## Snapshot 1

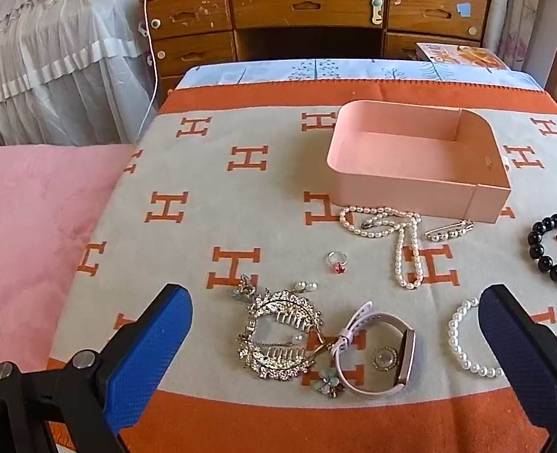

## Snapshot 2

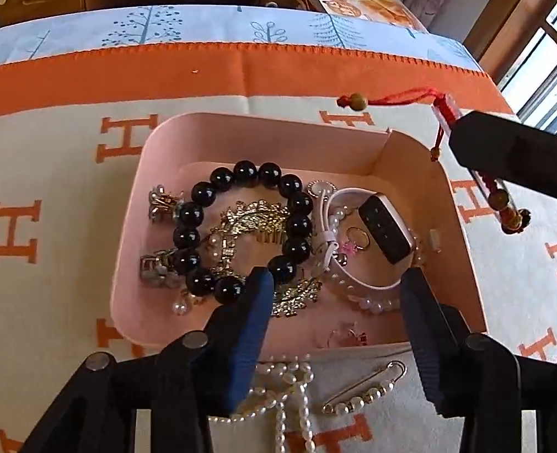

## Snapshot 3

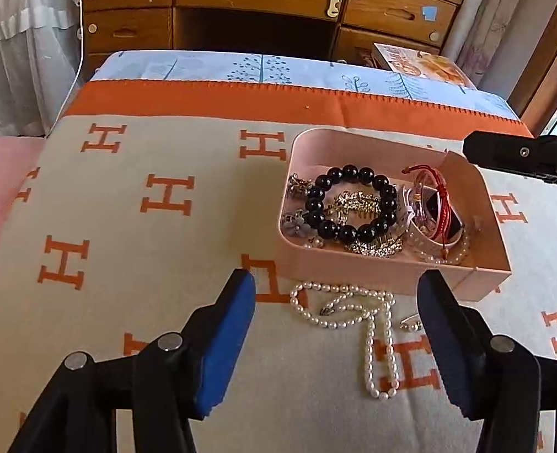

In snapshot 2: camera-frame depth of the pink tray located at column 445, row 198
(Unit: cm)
18.3 centimetres
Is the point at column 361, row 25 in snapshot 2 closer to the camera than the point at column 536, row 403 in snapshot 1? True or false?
false
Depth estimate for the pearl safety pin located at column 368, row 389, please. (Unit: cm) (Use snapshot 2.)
16.8 centimetres
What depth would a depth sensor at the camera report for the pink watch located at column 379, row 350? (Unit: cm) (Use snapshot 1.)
23.9 centimetres
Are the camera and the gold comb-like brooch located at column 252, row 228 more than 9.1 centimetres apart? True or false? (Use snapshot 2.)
true
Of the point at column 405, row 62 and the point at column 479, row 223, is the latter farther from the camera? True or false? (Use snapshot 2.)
false
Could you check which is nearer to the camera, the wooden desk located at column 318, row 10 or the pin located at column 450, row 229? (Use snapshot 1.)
the pin
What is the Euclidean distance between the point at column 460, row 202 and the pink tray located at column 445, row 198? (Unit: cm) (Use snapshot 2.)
7.5 centimetres
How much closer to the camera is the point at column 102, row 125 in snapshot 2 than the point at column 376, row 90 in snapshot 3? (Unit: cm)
20.3 centimetres
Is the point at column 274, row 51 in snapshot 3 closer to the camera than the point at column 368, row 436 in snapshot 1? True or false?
false
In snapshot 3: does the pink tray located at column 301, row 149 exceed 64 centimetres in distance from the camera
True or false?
false
